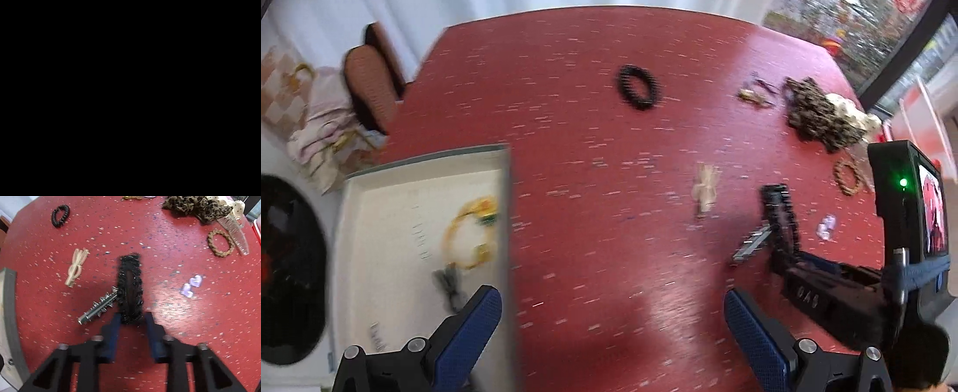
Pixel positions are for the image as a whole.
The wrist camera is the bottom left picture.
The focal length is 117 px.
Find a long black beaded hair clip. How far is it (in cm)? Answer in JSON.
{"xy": [130, 286], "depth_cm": 11.2}
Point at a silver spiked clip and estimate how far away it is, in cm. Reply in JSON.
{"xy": [99, 307], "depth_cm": 10.6}
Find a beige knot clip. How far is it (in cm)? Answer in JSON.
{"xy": [76, 267], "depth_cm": 12.3}
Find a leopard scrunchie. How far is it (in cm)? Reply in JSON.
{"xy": [190, 201], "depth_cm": 10.8}
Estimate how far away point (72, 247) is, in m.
0.128
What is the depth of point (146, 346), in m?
0.104
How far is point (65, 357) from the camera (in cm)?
5.5
